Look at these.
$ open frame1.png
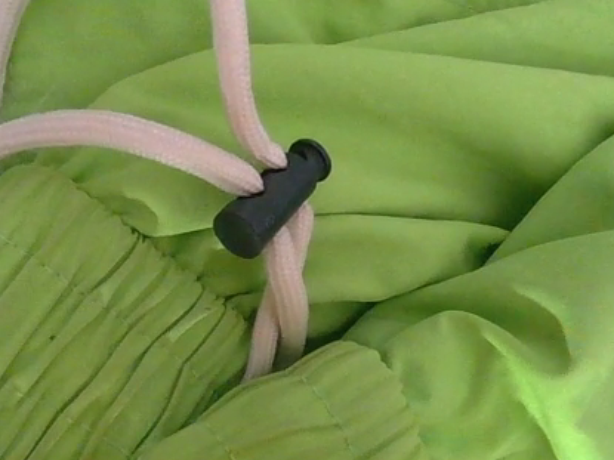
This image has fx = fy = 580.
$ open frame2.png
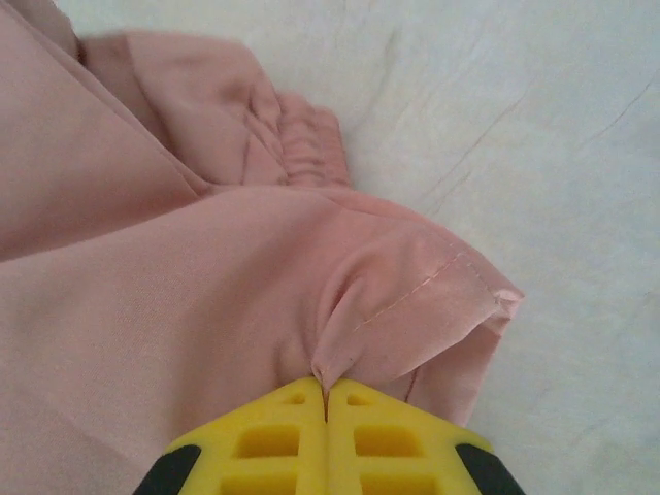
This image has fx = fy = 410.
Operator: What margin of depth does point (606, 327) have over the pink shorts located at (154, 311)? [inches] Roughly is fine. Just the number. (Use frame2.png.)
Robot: 2
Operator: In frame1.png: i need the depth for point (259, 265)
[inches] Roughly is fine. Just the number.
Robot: 4
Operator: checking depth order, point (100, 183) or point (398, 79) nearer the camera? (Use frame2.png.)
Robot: point (100, 183)
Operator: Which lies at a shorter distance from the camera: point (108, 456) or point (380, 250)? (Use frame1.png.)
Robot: point (108, 456)
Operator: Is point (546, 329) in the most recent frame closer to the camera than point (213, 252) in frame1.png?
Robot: no
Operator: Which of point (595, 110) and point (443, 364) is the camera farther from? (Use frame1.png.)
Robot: point (595, 110)
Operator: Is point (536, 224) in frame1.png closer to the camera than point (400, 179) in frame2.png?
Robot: yes
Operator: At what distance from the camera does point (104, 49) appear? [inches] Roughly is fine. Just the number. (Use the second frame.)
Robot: 6
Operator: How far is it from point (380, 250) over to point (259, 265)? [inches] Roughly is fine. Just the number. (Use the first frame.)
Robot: 1
